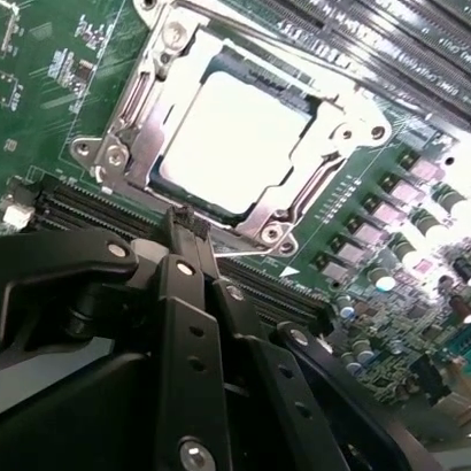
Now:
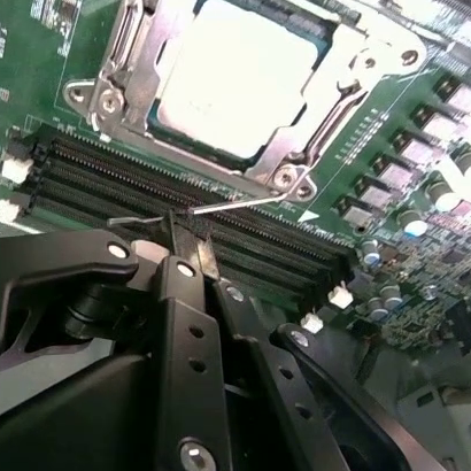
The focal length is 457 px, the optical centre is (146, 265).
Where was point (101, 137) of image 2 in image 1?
[102, 189]
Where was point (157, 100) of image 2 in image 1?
[161, 157]
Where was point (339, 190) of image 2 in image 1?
[317, 247]
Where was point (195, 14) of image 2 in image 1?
[202, 84]
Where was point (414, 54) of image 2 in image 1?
[381, 130]
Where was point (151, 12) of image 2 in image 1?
[161, 79]
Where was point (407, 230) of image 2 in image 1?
[378, 285]
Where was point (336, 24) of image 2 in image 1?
[319, 101]
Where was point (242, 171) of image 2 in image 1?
[233, 226]
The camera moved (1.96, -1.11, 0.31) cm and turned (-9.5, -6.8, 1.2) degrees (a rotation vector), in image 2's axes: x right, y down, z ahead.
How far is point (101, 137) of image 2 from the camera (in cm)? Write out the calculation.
In image 1: (102, 189)
Lens distortion: small
With the camera's turn undone = (102, 189) rotated by (9.5, 6.8, -1.2) degrees = (153, 109)
Shift in x = 153 - 101 = 52 px
Pixels from centre = 153 - 146 = 7 px
Depth = (focal length · move right - pixels from centre · move ahead) / shift = (457 · 1.96 - 7 · 0.31) / 52 = (895.72 - 2.17) / 52 = 893.55 / 52 = 17.2 cm
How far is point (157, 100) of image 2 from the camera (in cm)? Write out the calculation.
In image 1: (161, 157)
Lens distortion: small
With the camera's turn undone = (161, 157) rotated by (9.5, 6.8, -1.2) degrees = (215, 70)
Shift in x = 215 - 157 = 58 px
Pixels from centre = 215 - 146 = 69 px
Depth = (focal length · move right - pixels from centre · move ahead) / shift = (457 · 1.96 - 69 · 0.31) / 58 = (895.72 - 21.39) / 58 = 874.33 / 58 = 15.1 cm
